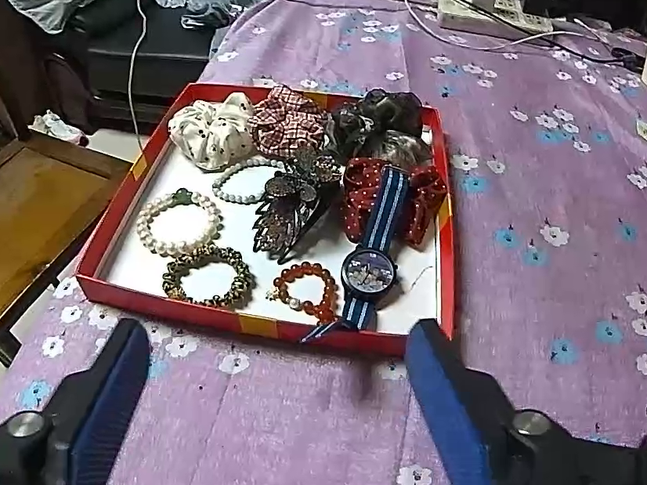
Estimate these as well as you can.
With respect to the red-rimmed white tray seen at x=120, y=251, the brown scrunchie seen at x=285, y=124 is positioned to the right in the frame.
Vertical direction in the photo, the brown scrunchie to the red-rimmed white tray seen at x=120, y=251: down.
